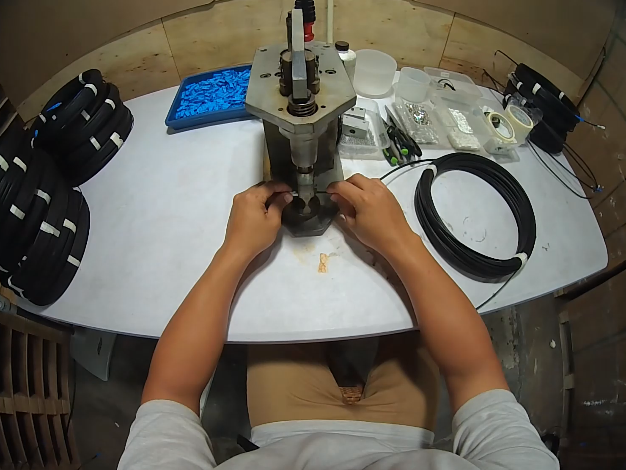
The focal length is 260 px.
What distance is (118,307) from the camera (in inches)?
14.43

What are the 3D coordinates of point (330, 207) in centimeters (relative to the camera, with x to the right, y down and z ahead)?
(3.1, -4.8, 45.4)

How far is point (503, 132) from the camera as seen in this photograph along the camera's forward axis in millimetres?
522

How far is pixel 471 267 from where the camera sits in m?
0.39

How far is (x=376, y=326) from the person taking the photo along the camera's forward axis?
36.9 cm

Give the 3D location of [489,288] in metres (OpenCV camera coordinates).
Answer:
(0.324, 0.098, 0.389)

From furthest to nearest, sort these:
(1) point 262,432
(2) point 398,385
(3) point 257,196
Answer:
(2) point 398,385, (1) point 262,432, (3) point 257,196

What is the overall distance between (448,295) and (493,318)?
3.611 ft

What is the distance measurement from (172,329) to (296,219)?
0.863 ft

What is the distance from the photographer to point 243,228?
352mm

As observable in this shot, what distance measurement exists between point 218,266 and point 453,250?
37.3 cm

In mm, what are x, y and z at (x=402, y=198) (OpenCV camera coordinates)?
(176, -71, 489)

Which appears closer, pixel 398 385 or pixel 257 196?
pixel 257 196

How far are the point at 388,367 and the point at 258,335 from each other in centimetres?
30.1

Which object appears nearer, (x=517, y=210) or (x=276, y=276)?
(x=276, y=276)

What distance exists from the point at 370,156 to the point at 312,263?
0.27m

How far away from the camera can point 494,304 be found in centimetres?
38.3

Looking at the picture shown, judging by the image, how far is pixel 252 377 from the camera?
18.28 inches

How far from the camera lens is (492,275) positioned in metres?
0.39

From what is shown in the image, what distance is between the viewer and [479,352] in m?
0.28

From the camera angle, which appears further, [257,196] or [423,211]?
[423,211]

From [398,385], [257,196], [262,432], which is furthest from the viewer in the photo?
[398,385]

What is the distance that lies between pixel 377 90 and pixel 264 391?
0.77 m
